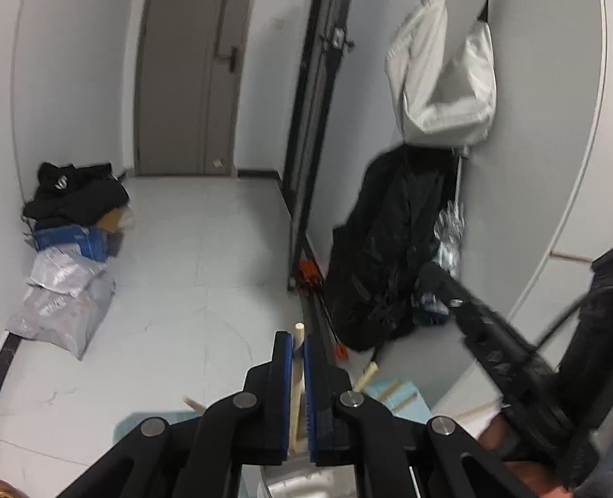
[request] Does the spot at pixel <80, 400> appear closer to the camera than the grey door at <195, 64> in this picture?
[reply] Yes.
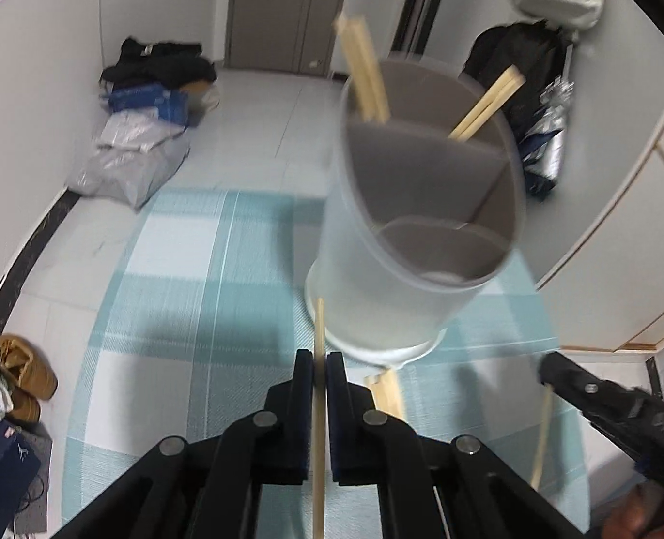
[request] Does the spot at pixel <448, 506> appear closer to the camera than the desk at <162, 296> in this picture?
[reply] Yes.
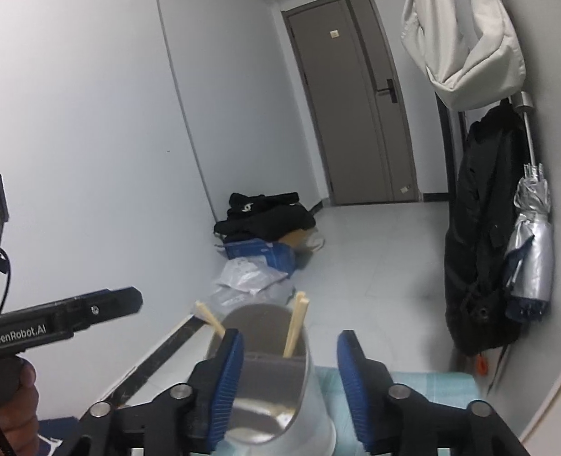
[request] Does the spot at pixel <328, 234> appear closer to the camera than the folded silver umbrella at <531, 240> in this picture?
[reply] No.
